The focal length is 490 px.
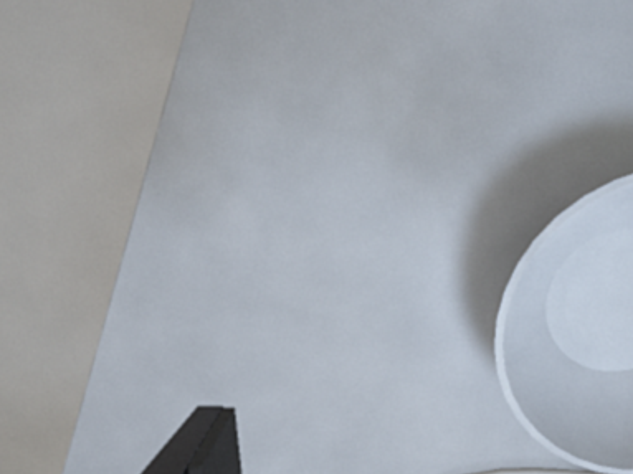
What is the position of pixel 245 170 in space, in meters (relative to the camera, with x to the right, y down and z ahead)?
(-0.028, -0.027, 0.217)

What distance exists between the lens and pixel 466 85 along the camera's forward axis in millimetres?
194

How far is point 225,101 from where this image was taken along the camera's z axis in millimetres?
212

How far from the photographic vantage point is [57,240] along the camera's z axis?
1.01 metres

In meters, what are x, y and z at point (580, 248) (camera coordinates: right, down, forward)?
(0.114, 0.005, 0.195)

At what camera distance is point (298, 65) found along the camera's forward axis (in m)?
0.20

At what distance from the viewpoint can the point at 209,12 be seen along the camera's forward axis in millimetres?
205

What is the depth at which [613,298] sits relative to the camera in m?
0.20

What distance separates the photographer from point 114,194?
96.8 centimetres

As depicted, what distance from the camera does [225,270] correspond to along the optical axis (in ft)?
0.75

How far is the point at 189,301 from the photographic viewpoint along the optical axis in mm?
234
